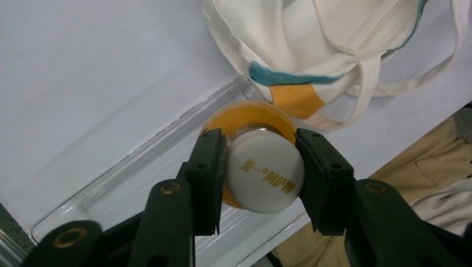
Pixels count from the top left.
(1) Compared with the right side of the image, does the left side show more or less of the cream tote bag near column 310, row 47?
Solution: less
(2) Suppose a sheet of paper hides the photo's right half. Would most of the cream tote bag near column 310, row 47 be hidden?
Solution: yes
